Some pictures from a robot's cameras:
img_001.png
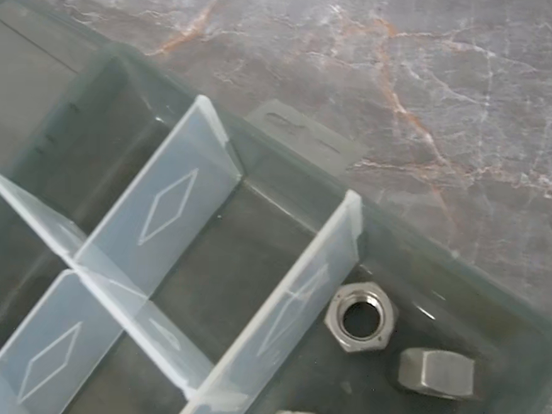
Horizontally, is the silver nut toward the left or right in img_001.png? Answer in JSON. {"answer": "right"}
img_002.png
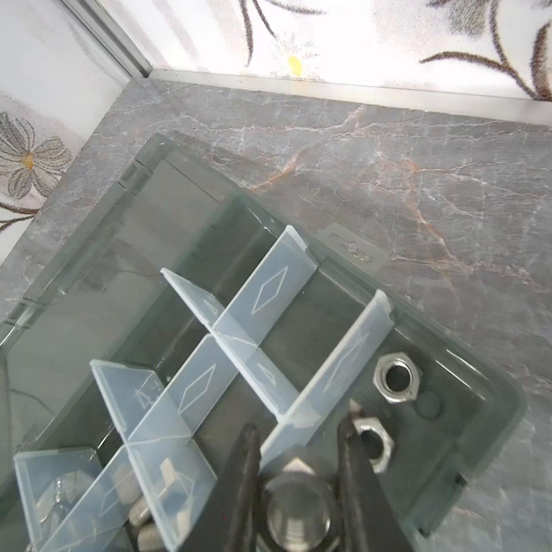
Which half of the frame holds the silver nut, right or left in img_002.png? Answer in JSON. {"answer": "right"}
